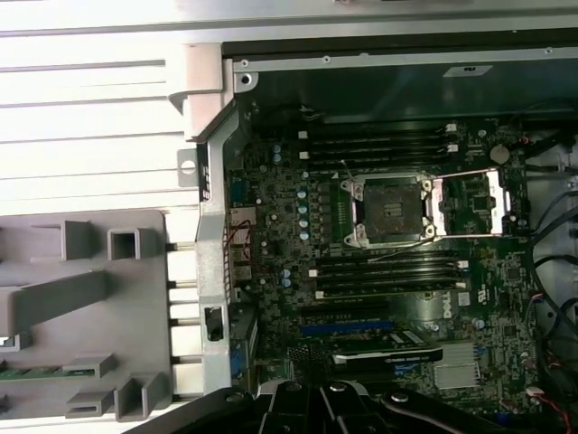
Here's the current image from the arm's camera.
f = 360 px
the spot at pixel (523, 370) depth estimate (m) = 0.363
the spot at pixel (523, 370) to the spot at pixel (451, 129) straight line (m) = 0.256
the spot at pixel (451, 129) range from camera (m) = 0.350
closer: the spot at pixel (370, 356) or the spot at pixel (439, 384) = spot at pixel (370, 356)
